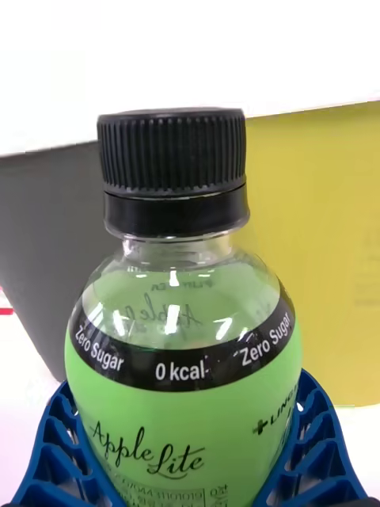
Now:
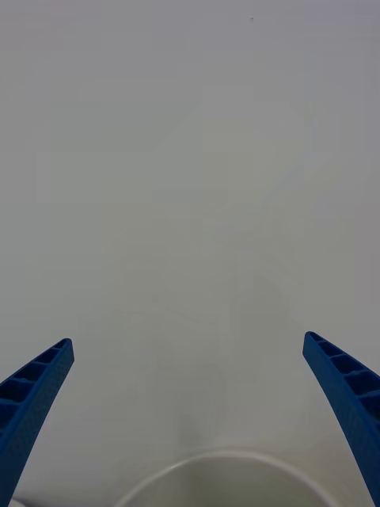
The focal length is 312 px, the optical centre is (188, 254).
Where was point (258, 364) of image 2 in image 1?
out of view
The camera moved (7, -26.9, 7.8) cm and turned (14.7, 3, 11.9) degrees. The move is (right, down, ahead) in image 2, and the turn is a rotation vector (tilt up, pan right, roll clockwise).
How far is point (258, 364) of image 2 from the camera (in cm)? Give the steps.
In image 1: out of view, so can't triangulate
Depth: about 26.9 cm
